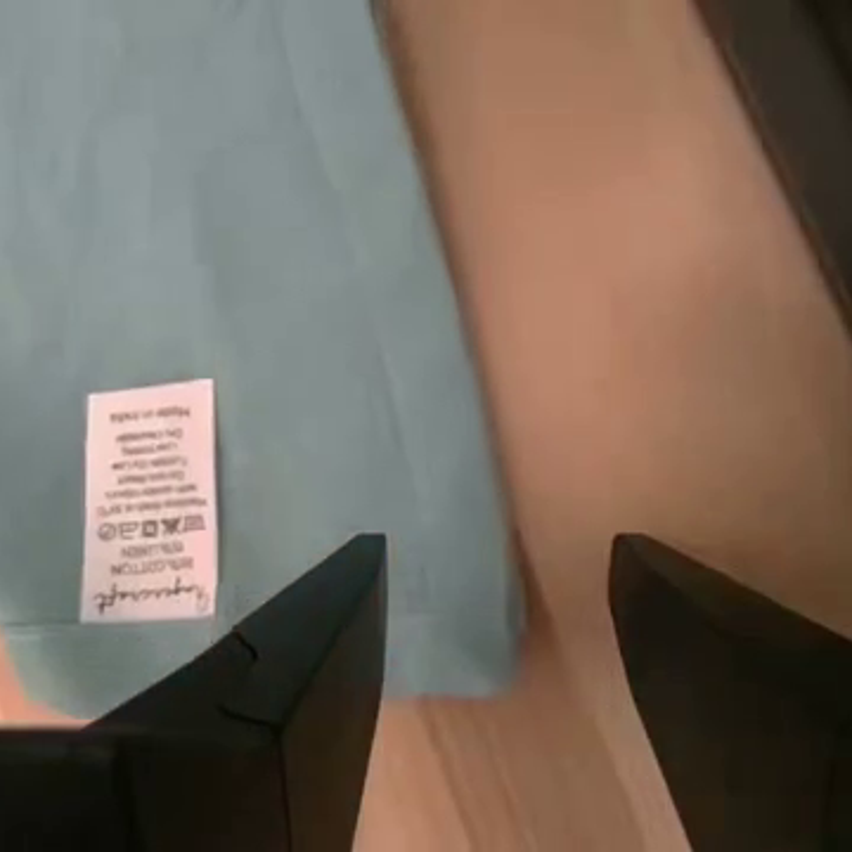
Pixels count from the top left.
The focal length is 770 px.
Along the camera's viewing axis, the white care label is 6 in out.
